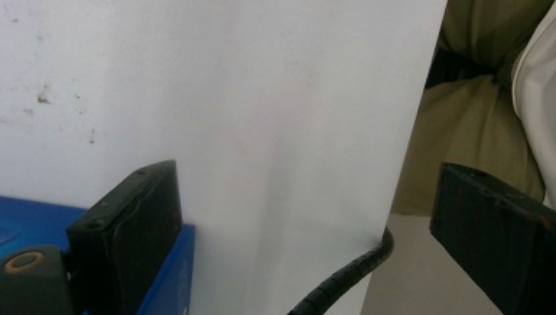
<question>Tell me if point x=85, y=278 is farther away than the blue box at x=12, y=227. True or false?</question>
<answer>False.</answer>
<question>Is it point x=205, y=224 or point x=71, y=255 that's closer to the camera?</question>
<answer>Point x=71, y=255.</answer>
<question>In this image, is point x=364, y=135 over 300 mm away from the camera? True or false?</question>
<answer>False.</answer>
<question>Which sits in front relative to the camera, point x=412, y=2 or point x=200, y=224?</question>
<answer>Point x=412, y=2.</answer>
